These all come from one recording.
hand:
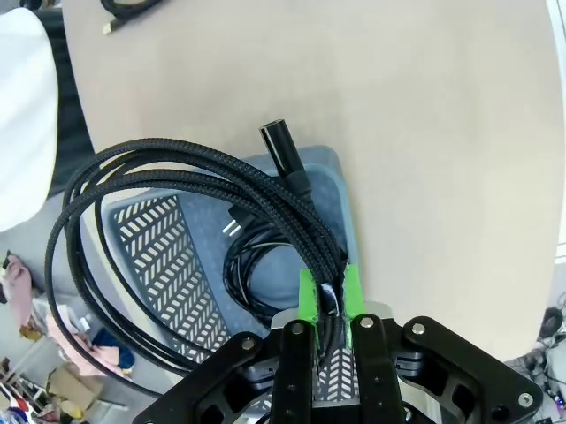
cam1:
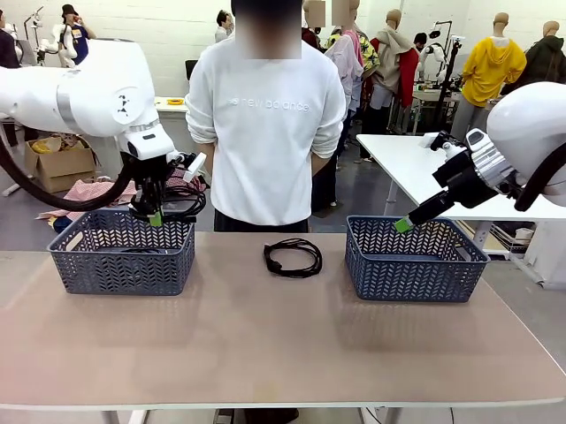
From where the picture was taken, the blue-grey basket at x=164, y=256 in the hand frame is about 34.8 cm away.
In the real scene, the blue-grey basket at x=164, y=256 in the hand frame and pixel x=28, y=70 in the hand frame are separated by 32.1 cm, point to point.
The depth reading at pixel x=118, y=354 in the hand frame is 201.7 cm.
